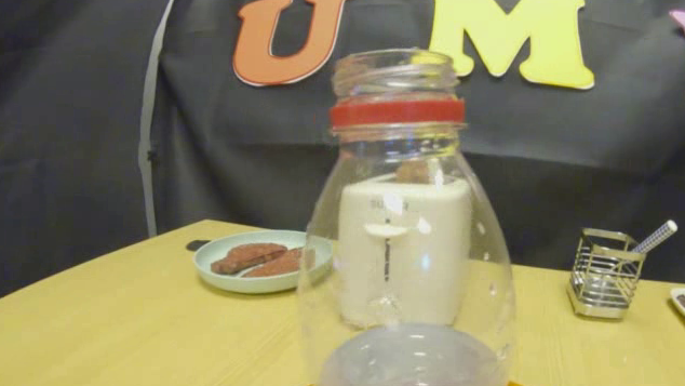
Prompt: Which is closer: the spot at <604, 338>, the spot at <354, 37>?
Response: The spot at <604, 338>

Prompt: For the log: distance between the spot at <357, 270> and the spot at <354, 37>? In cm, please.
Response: 76.3 cm

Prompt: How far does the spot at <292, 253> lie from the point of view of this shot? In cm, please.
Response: 50.7 cm

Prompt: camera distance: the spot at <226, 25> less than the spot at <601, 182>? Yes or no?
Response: No

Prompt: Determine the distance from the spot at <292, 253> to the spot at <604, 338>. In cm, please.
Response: 42.6 cm

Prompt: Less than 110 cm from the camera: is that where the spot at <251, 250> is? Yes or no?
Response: Yes

